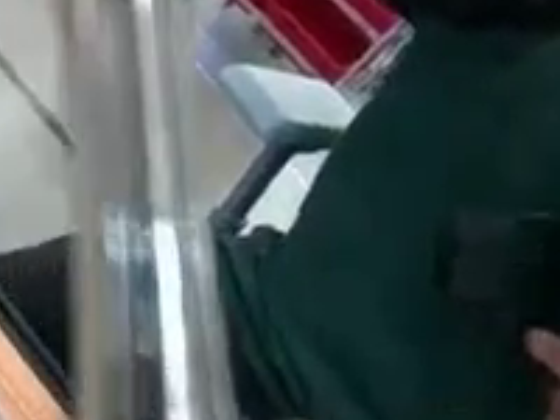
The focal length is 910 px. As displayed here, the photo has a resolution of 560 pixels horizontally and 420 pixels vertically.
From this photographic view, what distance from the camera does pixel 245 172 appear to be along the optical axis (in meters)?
0.767

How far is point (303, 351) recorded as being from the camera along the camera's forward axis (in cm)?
62.0

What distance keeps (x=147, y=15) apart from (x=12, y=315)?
321 mm

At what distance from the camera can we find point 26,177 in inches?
81.33

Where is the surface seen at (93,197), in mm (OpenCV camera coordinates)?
(-18, -1, 87)

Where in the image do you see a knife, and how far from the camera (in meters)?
(133, 208), 0.087 meters

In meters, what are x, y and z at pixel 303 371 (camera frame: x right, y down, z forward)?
(0.014, 0.108, 0.615)

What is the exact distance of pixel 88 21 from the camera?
9.0 cm

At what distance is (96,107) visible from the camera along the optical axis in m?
0.089

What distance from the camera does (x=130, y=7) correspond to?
0.091 m

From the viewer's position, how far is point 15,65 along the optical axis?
2453 millimetres

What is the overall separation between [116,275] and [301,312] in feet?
1.808

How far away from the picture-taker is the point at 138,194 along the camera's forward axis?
0.286 feet
